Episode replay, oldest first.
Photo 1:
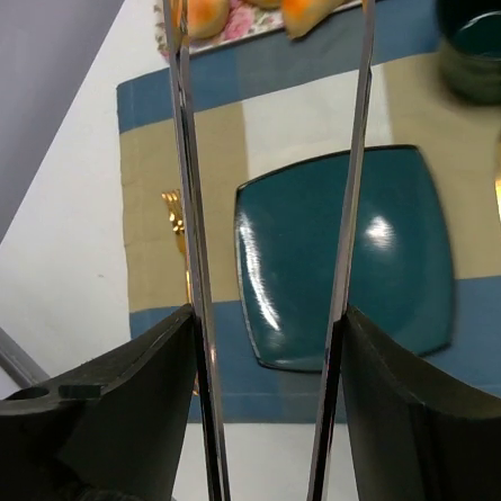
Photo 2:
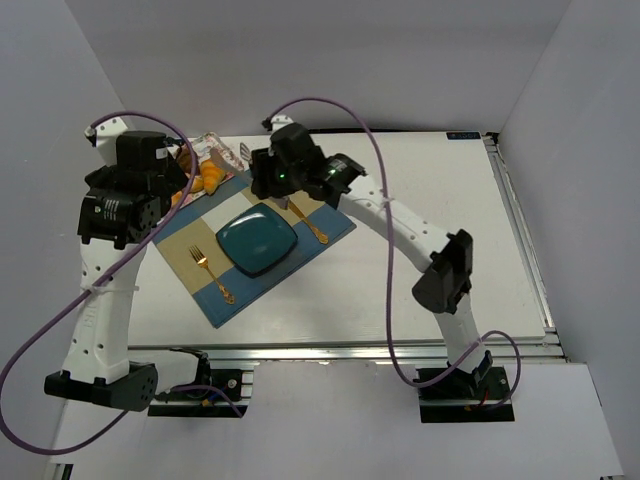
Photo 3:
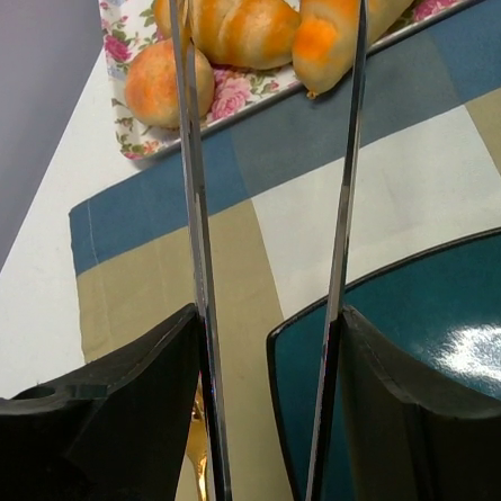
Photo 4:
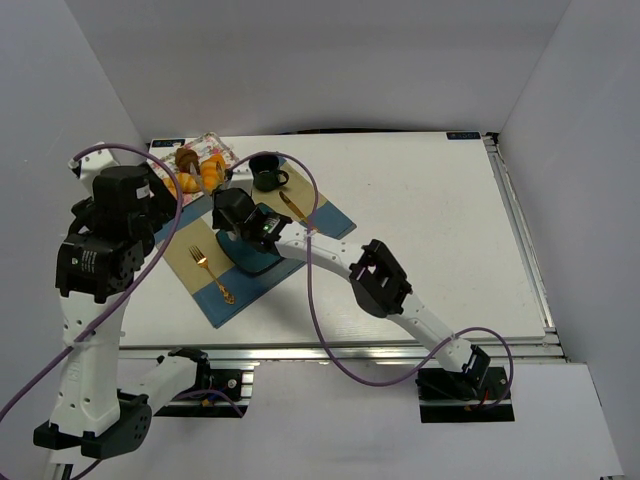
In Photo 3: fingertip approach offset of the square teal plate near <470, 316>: 32 millimeters.
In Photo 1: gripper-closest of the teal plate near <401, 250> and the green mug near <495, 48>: The teal plate.
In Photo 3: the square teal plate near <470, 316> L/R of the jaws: Right.
